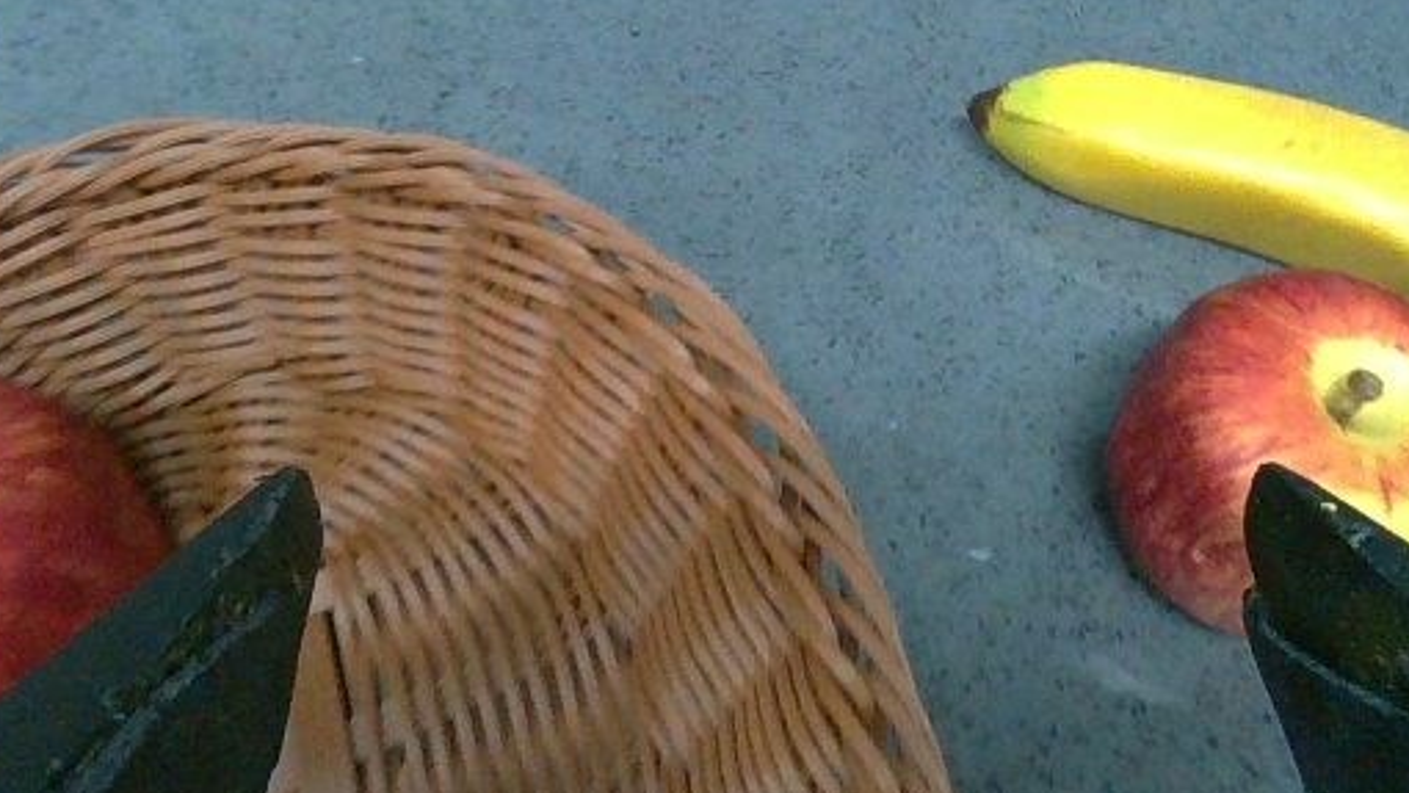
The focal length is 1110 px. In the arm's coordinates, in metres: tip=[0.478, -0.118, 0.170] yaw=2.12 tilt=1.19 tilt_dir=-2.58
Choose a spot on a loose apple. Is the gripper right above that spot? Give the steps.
Loose apple: pixel (1316, 446)
Where the gripper would land: (705, 784)
Gap right in the image ≈ 0.109 m
Gap up in the image ≈ 0.050 m
Image right, in the arm's axes = (cos(yaw), sin(yaw)) = (cos(2.12), sin(2.12)) = (-0.522, 0.853)
Image up, in the arm's axes = (-sin(yaw), cos(yaw)) = (-0.853, -0.522)
Move = gap right × image right + gap up × image up = 0.109 × (-0.522, 0.853) + 0.050 × (-0.853, -0.522) = (-0.100, 0.067) m
Goal = tip + move = (0.478, -0.118) + (-0.100, 0.067) = (0.378, -0.051) m
Distance to move = √((-0.100)² + 0.067²) = 0.120 m
Lined up (within 0.02 m)? 0.120 ≥ 0.02, so no
